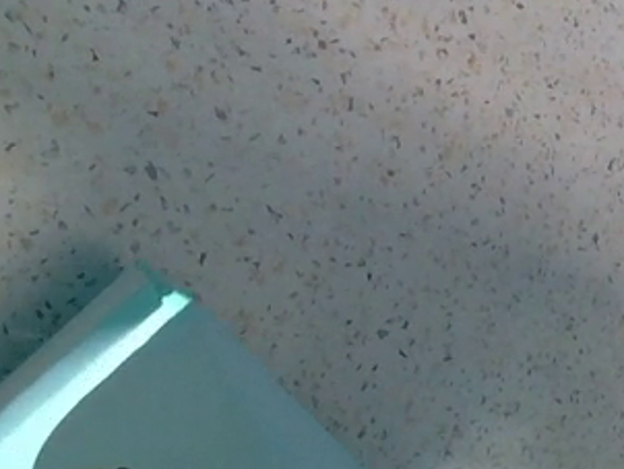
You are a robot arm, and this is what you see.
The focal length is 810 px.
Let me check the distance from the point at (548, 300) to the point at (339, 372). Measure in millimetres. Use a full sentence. distance from the point at (548, 300) to the point at (339, 372) is roughly 99 millimetres
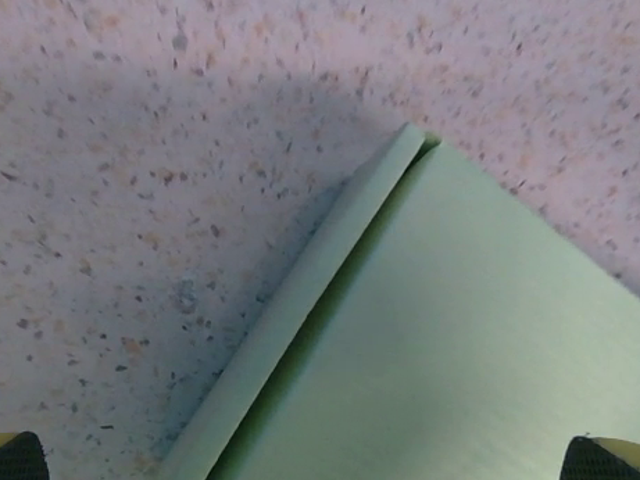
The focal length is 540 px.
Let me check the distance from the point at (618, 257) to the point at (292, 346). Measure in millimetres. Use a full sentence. distance from the point at (618, 257) to the point at (292, 346) is roughly 133 millimetres
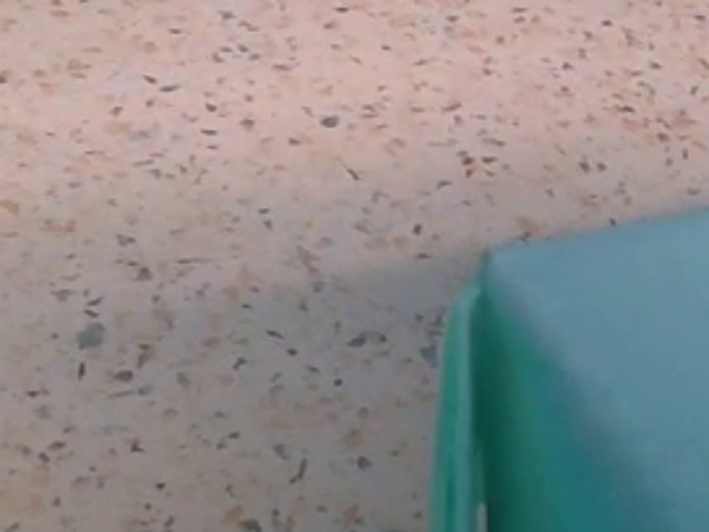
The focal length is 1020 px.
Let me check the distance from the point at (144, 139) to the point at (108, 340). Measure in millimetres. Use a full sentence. distance from the point at (144, 139) to the point at (108, 340) is roughly 46 millimetres
